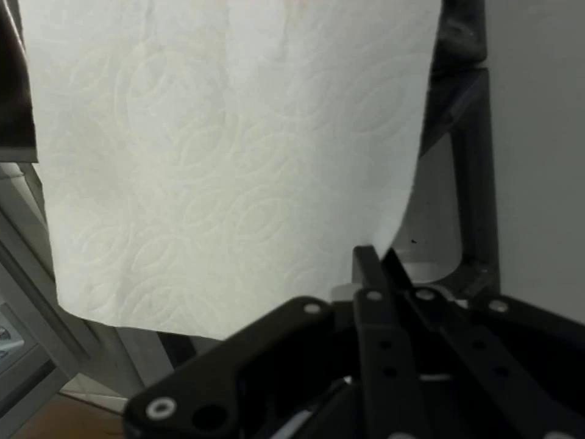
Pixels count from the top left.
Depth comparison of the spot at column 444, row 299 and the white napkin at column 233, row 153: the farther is the white napkin at column 233, row 153.
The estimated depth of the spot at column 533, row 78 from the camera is 21.5 centimetres.
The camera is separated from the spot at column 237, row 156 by 18.7 centimetres.
